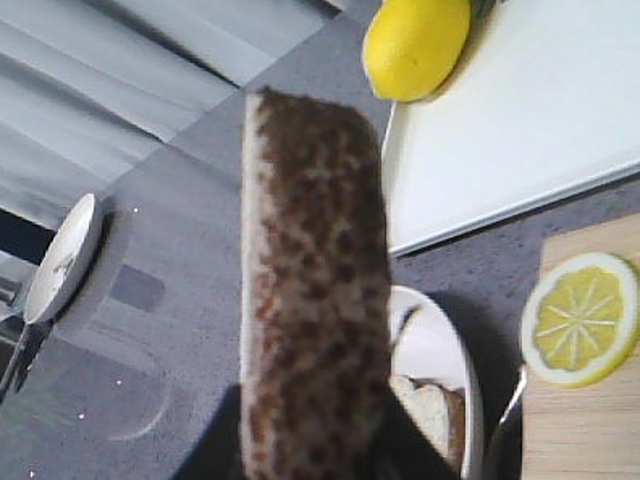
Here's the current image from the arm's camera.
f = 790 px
Which has the larger distance to the camera, the bread at (314, 338) or the spot at (530, 479)?
Answer:
spot at (530, 479)
From where this photo was taken, how far away is the spot at (632, 324)? [cm] Number only.
Answer:
31.6
Need depth of the spot at (477, 39) from the camera. [cm] Number only.
Answer:
54.4
How far away does the spot at (8, 67) sit from the point where this was shot? [cm] Number only.
Answer:
109.6
How far is the spot at (632, 324) located from the bread at (314, 338)? [cm] Number only.
Answer:
25.9
Compute the depth of the spot at (458, 278) in camera coordinates. [cm] Number only.
Answer:
44.5
